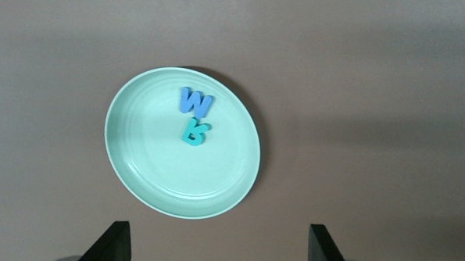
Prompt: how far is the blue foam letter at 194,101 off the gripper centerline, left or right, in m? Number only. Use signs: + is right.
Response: -0.044

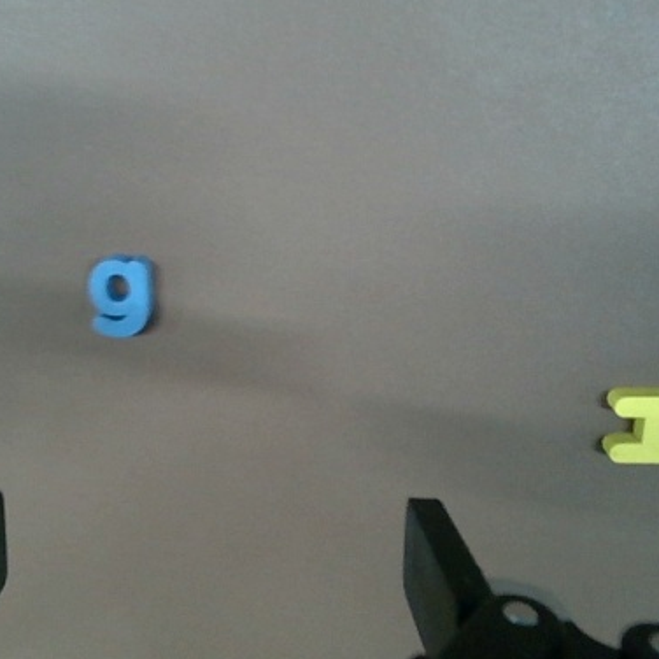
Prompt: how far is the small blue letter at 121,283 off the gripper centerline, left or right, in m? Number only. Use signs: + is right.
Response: -0.041

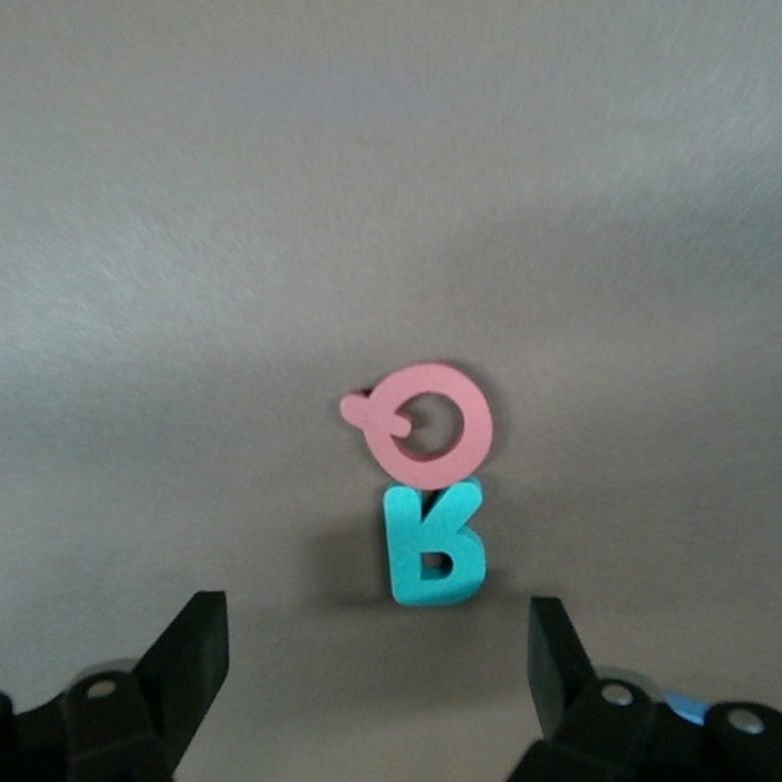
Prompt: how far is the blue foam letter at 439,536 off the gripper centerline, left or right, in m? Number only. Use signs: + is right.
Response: 0.016

